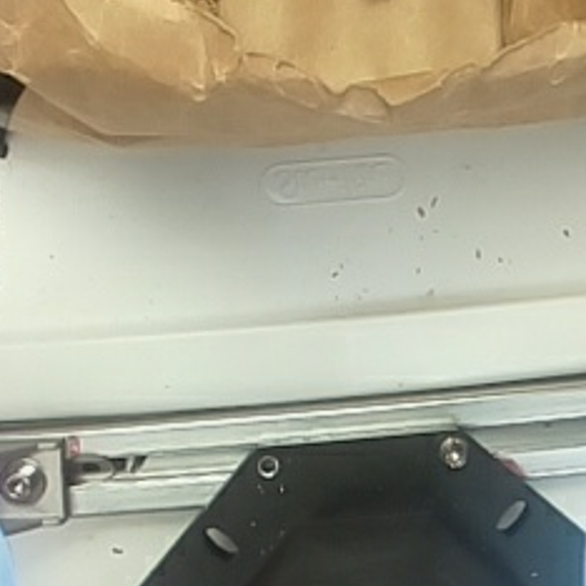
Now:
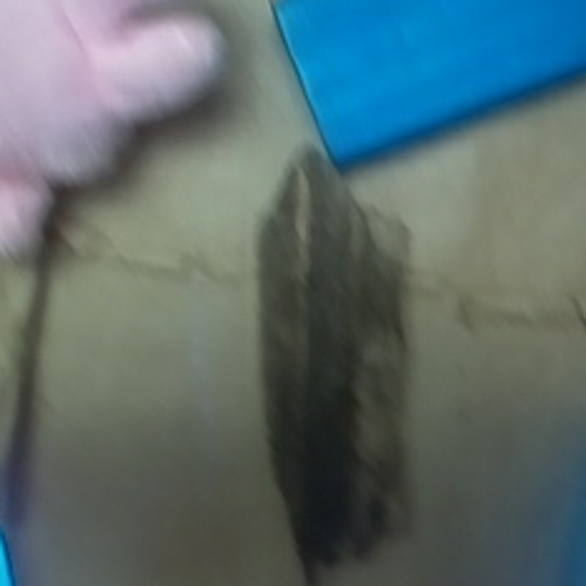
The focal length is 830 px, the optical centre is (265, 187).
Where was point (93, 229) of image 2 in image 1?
out of view
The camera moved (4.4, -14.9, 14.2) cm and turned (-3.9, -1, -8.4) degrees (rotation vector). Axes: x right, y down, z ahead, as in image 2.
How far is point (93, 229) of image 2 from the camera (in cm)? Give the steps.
Same point in image 1: out of view, so can't triangulate
Depth by eye ≈ 14.8 cm
